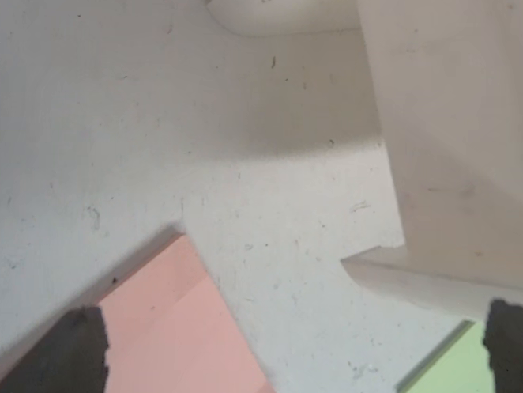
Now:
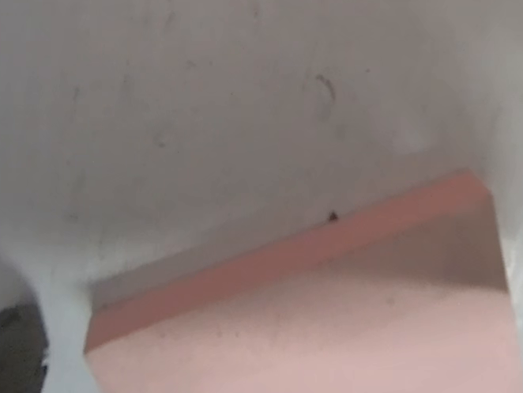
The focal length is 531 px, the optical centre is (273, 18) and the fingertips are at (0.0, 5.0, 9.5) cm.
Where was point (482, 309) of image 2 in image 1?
[202, 297]
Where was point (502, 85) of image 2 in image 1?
[179, 187]
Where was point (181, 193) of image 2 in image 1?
[28, 292]
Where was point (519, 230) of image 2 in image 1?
[215, 257]
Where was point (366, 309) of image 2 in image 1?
[141, 317]
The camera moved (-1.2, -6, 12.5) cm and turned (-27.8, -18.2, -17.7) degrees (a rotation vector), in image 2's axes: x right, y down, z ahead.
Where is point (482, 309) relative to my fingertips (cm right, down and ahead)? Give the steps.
Same point in image 1: (202, 297)
Lens distortion: small
Corrected for the turn = (202, 297) rotated by (27.8, 18.2, 17.7) degrees = (336, 13)
Disparity in y = 13 − 309 = -296 px
Pixels from centre = 13 − 18 = -5 px
Depth = (focal length × move down − pixels from centre × move ahead) ÷ disparity = (531 × (-6) − (-5) × 12.5) ÷ (-296) = (-3186 − (-62.5)) ÷ (-296) = -3123.5 ÷ (-296) = 10.6 cm
Right of the camera ≈ 4.1 cm
Down from the camera ≈ 5.4 cm
From the fingertips = (right, down, depth) − fingertips = (4.1, 5.4, 10.6) − (0.0, 5.0, 9.5) = (4.1, 0.4, 1.1) cm
If I closed now, would that point be between the fingertips? maybe
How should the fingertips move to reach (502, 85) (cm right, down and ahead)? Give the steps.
Same point in image 1: (179, 187)
Lens distortion: small, but non-square pixels can throw off triangulation
Estimated depth ≈ 10.2 cm
Right of the camera = (x − centre x) × depth ÷ focal length = (502 − 273) × 10.2 ÷ 531 = 4.4 cm
Down from the camera = (y − centre y) × depth ÷ focal length = (85 − 18) × 10.2 ÷ 531 = 1.3 cm
From the fingertips = (right, down, depth) − fingertips = (4.4, 1.3, 10.2) − (0.0, 5.0, 9.5) = (4.4, -3.7, 0.7) cm
If I closed now, would that point be between the fingertips? no
